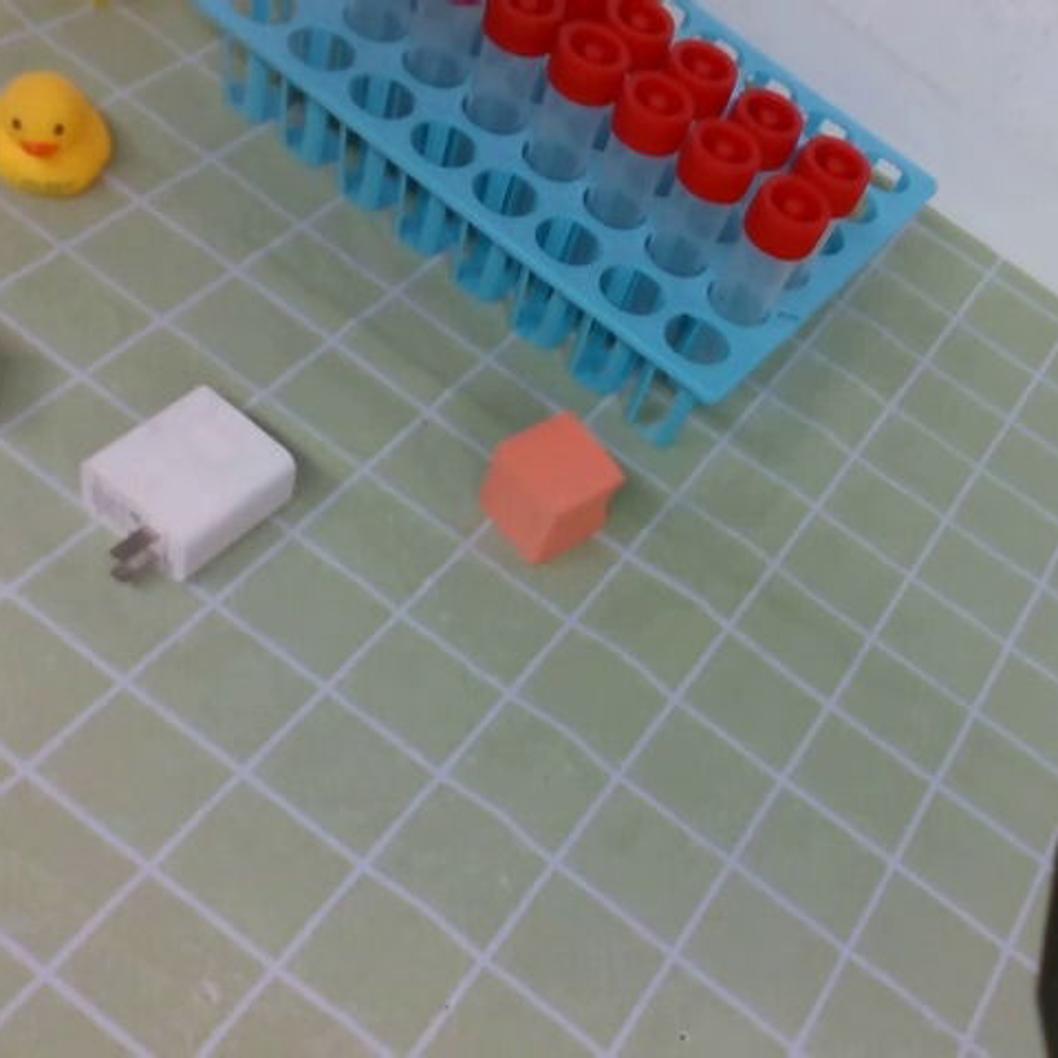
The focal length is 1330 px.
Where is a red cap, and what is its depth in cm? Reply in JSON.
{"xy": [717, 170], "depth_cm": 47.3}
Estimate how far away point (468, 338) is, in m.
0.52
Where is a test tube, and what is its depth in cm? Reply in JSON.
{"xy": [790, 214], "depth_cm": 48.7}
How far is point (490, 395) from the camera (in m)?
0.51
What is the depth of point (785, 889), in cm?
44.3
